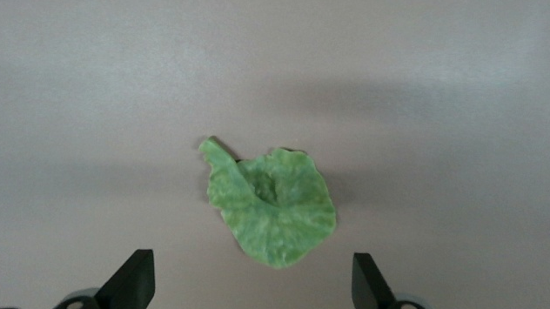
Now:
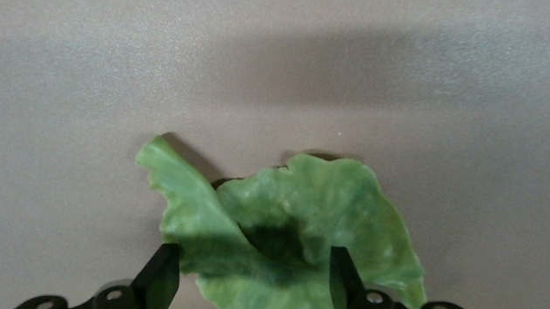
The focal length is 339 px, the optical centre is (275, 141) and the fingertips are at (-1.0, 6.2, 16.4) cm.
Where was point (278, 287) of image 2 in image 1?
[263, 216]
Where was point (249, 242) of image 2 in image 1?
[250, 191]
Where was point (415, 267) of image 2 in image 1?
[329, 205]
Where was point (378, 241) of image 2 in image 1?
[313, 193]
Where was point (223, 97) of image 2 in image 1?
[242, 119]
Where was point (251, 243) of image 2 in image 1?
[251, 192]
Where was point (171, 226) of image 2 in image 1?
[213, 181]
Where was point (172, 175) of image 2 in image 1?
[216, 155]
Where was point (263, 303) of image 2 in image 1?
[254, 224]
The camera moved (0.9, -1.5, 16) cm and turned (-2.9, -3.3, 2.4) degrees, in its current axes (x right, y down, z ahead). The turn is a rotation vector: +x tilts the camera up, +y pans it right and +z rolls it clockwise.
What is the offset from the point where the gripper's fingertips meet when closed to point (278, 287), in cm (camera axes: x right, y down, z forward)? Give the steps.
In image 1: (263, 216)
Lens distortion: small
Without the rotation = (263, 216) rotated by (2.9, 3.3, -2.4) degrees = (285, 198)
Disparity in y = 198 - 287 = -89 px
Pixels from centre = 198 - 141 = 57 px
Depth = (focal length · move down - pixels from centre · move ahead) / disparity = (339 · (-1.5) - 57 · 16) / (-89) = (-508.5 - 912) / (-89) = -1420.5 / (-89) = 16.0 cm
Right of the camera = (x - centre x) · depth / focal length = (278 - 275) · 16.0 / 339 = 0.1 cm
Down from the camera = (y - centre y) · depth / focal length = (287 - 141) · 16.0 / 339 = 6.9 cm
Offset = (right, down, depth) - fingertips = (0.1, 6.9, 16.0) - (-1.0, 6.2, 16.4) = (1.1, 0.7, -0.4) cm
Between the fingers? yes
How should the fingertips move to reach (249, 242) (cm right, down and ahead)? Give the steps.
In image 1: (250, 191)
Lens distortion: small
Without the rotation = (250, 191) rotated by (2.9, 3.3, -2.4) degrees = (271, 174)
Disparity in y = 174 - 242 = -68 px
Pixels from centre = 174 - 141 = 33 px
Depth = (focal length · move down - pixels from centre · move ahead) / disparity = (339 · (-1.5) - 33 · 16) / (-68) = (-508.5 - 528) / (-68) = -1036.5 / (-68) = 15.2 cm
Right of the camera = (x - centre x) · depth / focal length = (249 - 275) · 15.2 / 339 = -1.2 cm
Down from the camera = (y - centre y) · depth / focal length = (242 - 141) · 15.2 / 339 = 4.5 cm
Offset = (right, down, depth) - fingertips = (-1.2, 4.5, 15.2) - (-1.0, 6.2, 16.4) = (-0.2, -1.7, -1.2) cm
Between the fingers? maybe
